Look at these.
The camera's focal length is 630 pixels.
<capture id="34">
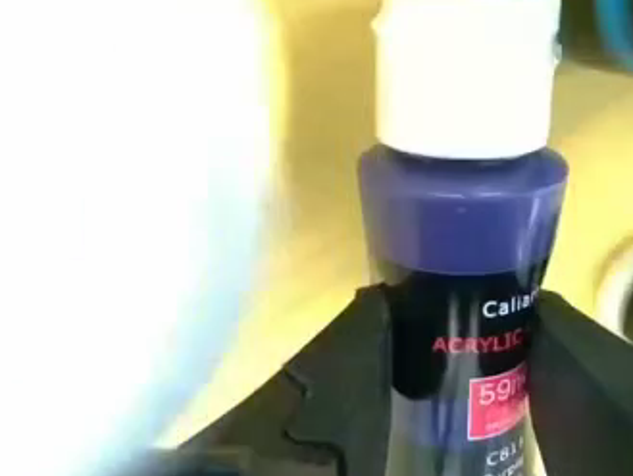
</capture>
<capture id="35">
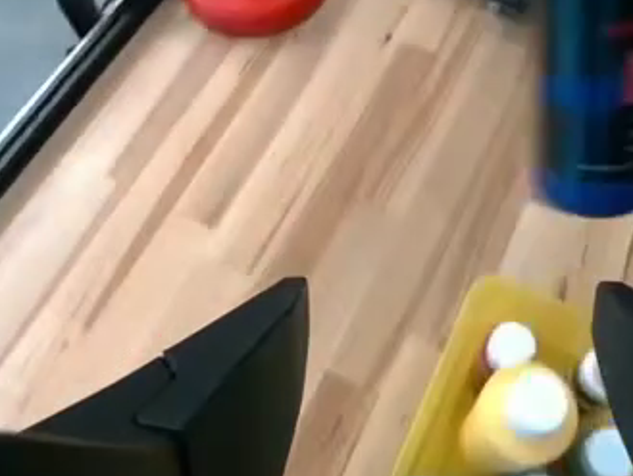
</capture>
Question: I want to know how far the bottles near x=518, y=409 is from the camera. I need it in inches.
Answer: 11.0

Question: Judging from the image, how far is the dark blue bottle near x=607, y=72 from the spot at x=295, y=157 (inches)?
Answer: 17.1

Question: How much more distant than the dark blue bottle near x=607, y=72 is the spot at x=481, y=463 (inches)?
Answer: 9.2

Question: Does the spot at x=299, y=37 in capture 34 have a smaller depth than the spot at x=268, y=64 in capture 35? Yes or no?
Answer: yes

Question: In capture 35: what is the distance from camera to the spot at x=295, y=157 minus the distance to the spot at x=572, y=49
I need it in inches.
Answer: 16.7

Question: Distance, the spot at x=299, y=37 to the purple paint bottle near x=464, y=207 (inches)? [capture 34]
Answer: 2.1

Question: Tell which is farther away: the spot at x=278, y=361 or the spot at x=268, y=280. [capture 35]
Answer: spot at x=268, y=280

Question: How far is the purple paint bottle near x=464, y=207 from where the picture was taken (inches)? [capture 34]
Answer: 3.2

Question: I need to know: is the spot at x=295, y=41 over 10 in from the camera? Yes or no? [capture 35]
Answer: yes

